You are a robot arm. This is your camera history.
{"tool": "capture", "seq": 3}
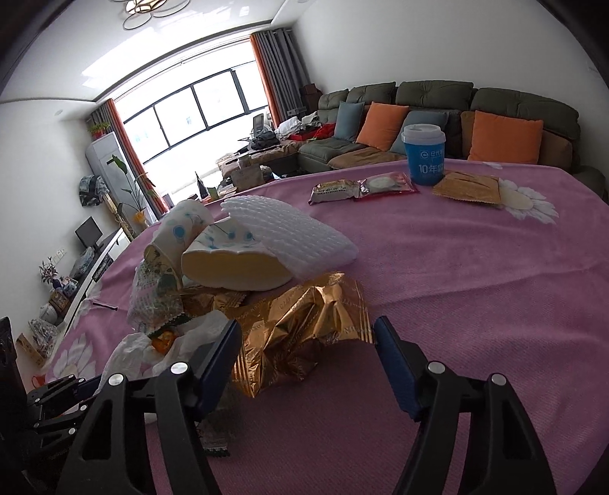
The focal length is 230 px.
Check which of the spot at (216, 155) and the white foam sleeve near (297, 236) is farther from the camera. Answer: The spot at (216, 155) lies farther out.
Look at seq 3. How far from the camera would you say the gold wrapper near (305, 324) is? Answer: 0.11 meters from the camera.
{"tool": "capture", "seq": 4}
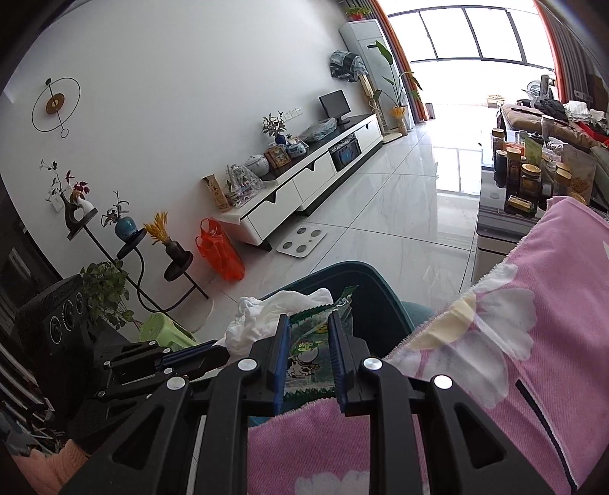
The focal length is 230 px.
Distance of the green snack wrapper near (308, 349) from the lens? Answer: Its depth is about 0.13 meters.
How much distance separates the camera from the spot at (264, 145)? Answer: That's 1.71 meters.
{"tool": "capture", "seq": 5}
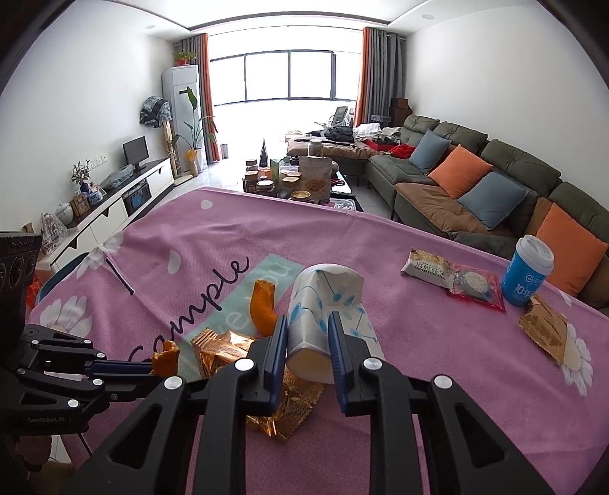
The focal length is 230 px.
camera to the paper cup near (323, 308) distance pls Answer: About 0.13 meters.
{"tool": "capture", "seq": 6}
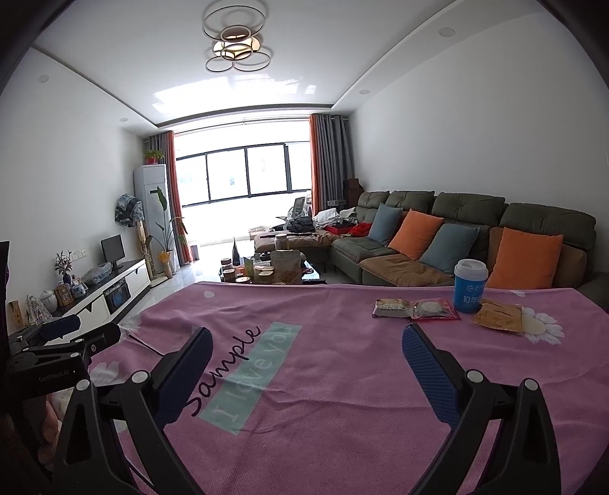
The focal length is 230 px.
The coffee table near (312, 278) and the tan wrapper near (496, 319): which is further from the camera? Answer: the coffee table
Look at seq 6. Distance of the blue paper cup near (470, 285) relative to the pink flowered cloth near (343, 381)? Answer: I get 0.24 meters.
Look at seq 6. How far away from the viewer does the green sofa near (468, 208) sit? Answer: Maybe 1.32 meters.
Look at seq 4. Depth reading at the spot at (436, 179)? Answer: About 1.53 meters from the camera.
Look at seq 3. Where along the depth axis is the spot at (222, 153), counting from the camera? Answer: It's roughly 4.21 meters from the lens.
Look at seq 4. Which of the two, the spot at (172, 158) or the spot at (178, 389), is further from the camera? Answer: Farther: the spot at (172, 158)
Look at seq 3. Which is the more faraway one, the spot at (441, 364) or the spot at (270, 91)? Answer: The spot at (270, 91) is the farther one.
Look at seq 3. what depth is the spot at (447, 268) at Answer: About 0.16 meters.
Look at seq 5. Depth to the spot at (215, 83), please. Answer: Roughly 3.43 meters.
